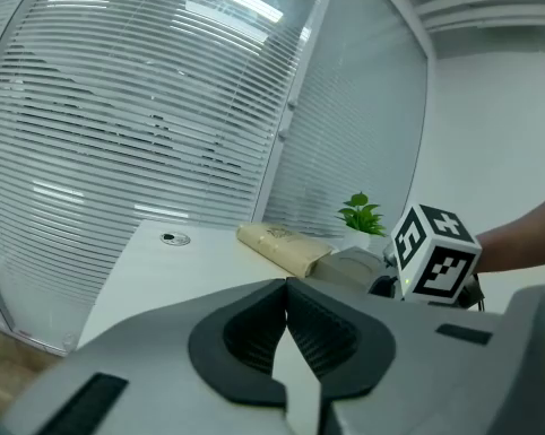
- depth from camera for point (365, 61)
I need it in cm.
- 54.2 cm
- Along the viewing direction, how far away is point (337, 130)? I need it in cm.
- 60.0 cm
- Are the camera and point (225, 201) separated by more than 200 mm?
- Yes
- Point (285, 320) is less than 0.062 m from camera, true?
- No
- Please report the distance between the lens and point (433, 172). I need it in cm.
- 89.7 cm
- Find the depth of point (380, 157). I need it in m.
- 0.768 m
